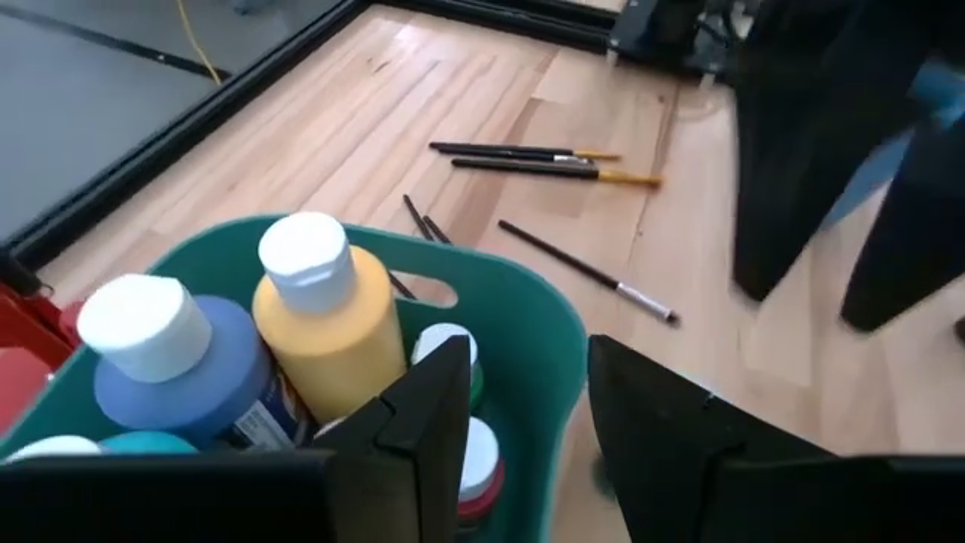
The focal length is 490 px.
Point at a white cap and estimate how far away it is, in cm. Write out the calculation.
Location: (142, 322)
Endpoints: (105, 286), (188, 369)
Apparent size = √((188 − 105)² + (369 − 286)²) = 117 px
Physical size ≈ 3.3 cm
Distance from the camera = focal length × physical size / apparent size = 490 × 3.3 / 117 = 13.8 cm
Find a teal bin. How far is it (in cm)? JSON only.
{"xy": [520, 319], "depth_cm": 22.3}
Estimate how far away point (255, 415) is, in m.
0.171
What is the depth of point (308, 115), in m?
0.466
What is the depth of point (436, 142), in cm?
44.2
